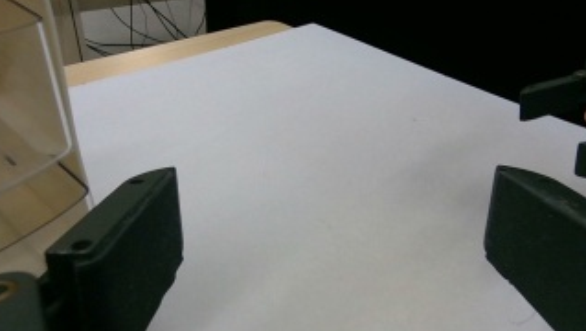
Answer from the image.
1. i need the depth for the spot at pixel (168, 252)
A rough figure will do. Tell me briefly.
Its depth is about 9 cm.
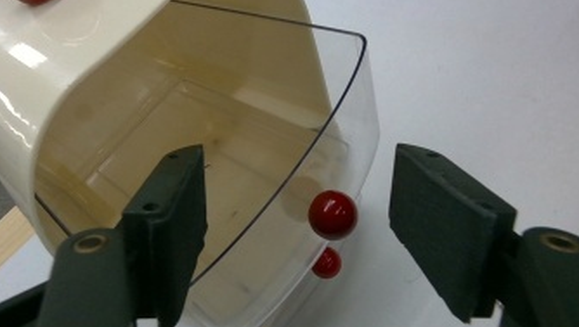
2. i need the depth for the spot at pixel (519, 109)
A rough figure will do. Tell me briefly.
Its depth is about 29 cm.
